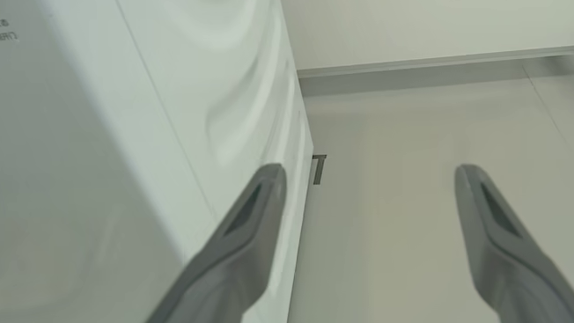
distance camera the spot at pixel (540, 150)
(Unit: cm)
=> 69.3cm.
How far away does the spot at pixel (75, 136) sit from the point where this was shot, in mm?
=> 247mm.
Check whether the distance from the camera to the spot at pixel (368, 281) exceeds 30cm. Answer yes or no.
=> Yes.
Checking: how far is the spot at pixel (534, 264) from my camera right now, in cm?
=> 7.5cm.
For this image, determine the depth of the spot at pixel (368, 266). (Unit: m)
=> 0.581m.
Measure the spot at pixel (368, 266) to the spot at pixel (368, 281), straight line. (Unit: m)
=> 0.025m.
